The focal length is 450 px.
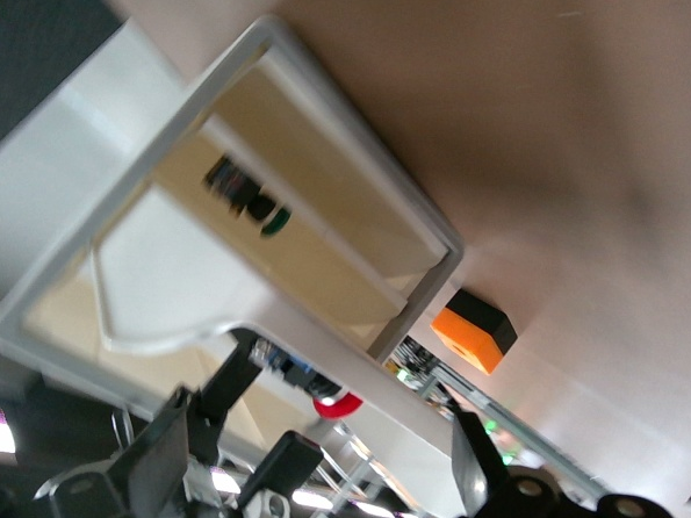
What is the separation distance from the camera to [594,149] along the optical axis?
21.6 centimetres

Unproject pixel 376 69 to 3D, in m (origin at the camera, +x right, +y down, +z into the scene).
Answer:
(0.021, -0.125, 0.298)

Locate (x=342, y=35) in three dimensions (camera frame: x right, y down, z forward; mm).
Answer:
(-2, -145, 292)

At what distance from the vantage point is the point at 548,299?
1.354ft

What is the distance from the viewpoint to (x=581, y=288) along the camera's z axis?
13.65 inches

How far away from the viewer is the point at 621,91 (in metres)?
0.18

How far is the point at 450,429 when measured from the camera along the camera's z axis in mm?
361

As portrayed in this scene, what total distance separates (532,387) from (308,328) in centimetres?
65.0

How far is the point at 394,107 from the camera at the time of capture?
323 millimetres

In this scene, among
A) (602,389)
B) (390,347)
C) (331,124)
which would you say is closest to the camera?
(331,124)

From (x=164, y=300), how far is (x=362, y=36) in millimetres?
207

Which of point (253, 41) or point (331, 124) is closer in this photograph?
point (253, 41)

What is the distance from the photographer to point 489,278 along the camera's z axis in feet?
1.58

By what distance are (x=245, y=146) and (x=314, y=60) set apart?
0.08 m

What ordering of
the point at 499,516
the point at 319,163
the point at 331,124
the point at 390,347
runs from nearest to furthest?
the point at 499,516 → the point at 331,124 → the point at 319,163 → the point at 390,347

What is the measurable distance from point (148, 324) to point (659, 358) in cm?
37.8

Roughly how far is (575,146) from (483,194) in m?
0.11

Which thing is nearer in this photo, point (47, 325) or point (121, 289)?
point (121, 289)

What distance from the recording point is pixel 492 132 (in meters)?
0.26

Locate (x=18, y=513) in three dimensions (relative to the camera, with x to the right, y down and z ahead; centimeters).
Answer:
(-7.3, 5.7, 10.0)

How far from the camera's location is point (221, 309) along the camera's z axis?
10.72 inches

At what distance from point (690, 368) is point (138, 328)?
0.39m

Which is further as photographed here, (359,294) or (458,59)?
(359,294)
